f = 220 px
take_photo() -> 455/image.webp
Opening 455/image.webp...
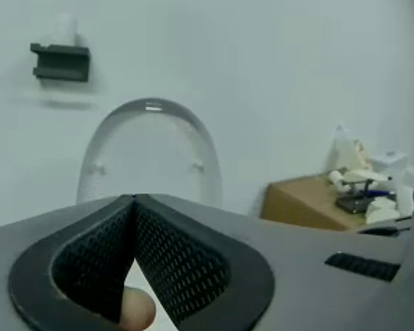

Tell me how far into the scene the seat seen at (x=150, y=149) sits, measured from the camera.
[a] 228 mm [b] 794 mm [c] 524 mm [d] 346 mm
[c] 524 mm

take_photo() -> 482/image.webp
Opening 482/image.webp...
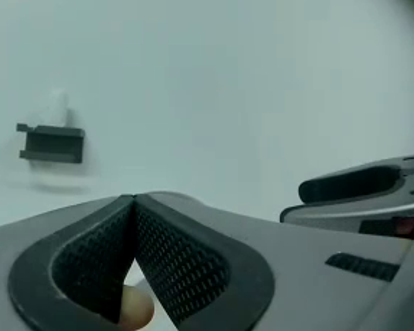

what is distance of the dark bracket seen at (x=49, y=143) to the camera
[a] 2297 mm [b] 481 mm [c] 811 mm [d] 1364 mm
[b] 481 mm

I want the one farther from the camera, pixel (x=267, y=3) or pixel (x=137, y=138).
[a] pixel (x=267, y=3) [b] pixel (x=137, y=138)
[a] pixel (x=267, y=3)

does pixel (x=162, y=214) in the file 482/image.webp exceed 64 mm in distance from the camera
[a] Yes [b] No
[a] Yes

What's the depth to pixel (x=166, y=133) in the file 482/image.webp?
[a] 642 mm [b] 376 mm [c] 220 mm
[a] 642 mm

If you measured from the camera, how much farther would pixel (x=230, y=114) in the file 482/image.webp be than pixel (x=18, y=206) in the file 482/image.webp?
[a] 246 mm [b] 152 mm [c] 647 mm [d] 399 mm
[a] 246 mm

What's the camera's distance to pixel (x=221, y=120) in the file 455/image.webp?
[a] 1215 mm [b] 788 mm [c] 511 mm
[b] 788 mm

